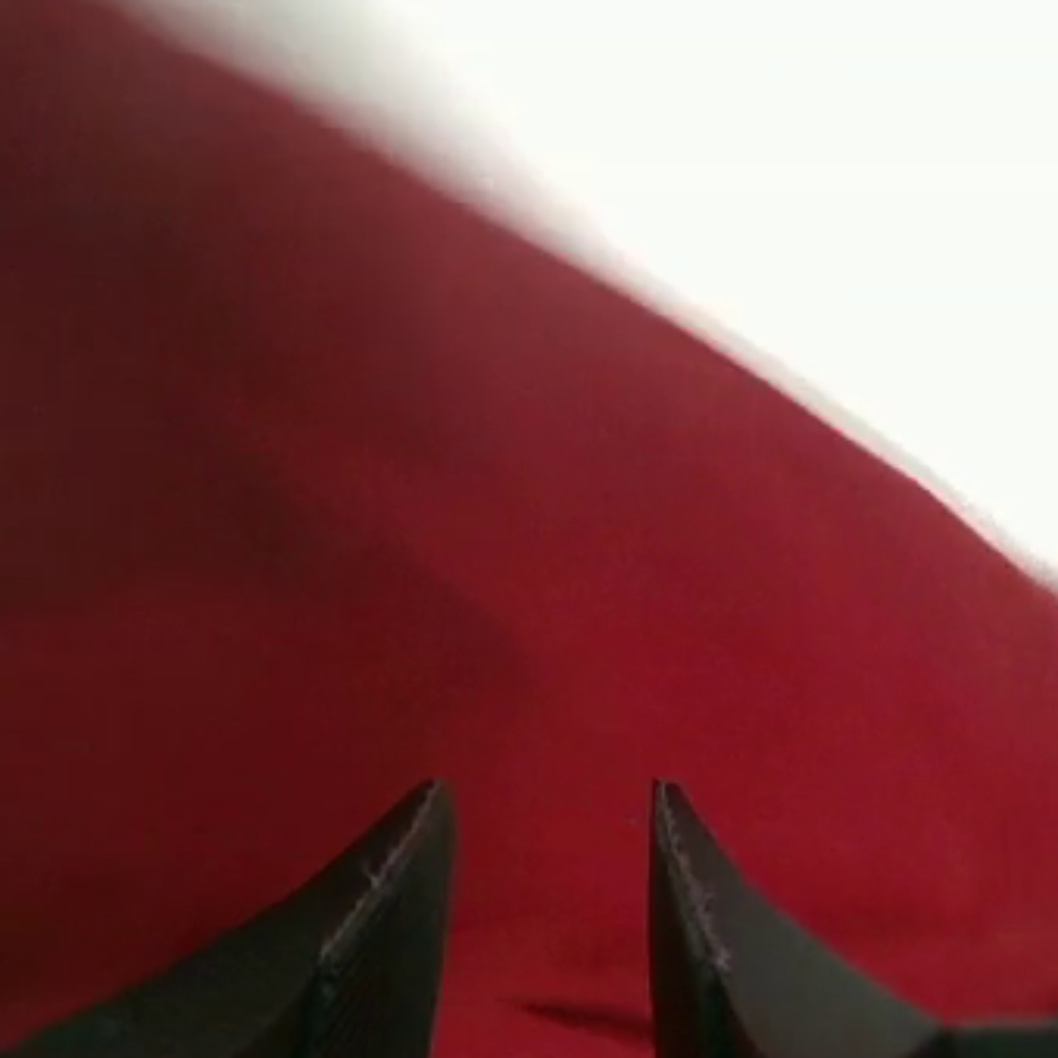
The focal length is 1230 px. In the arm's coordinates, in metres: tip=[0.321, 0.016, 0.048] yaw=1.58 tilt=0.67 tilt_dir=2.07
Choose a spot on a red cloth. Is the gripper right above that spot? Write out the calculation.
Red cloth: at (157, 529)
Where the gripper would land: (418, 675)
Offset right in the picture ≈ -0.030 m
Offset up in the picture ≈ 0.030 m
Picture right, in the arm's axes = (cos(yaw), sin(yaw)) = (cos(1.58), sin(1.58)) = (-0.009, 1.000)
Picture up, in the arm's axes = (-sin(yaw), cos(yaw)) = (-1.000, -0.009)
Move = offset right × picture right + offset up × picture up = -0.030 × (-0.009, 1.000) + 0.030 × (-1.000, -0.009) = (-0.030, -0.030) m
New position = tip + move = (0.321, 0.016) + (-0.030, -0.030) = (0.291, -0.014) m
Length of the move = √((-0.030)² + (-0.030)²) = 0.042 m
Lined up (within 0.02 m)? 0.042 ≥ 0.02, so no
